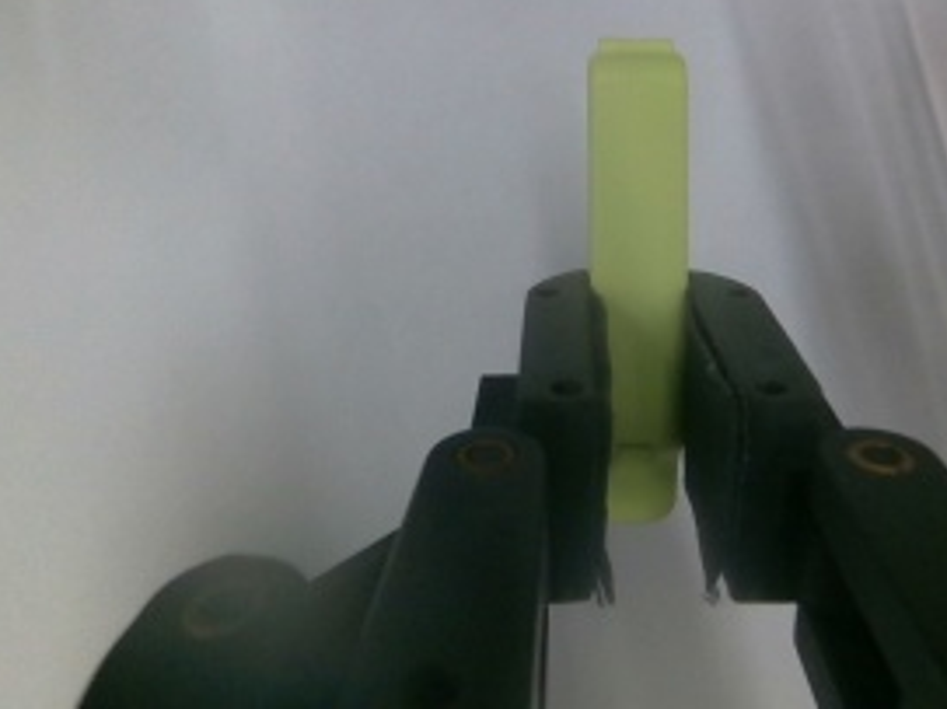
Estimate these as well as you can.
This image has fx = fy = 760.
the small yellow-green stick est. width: 0.011 meters
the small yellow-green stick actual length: 0.057 meters
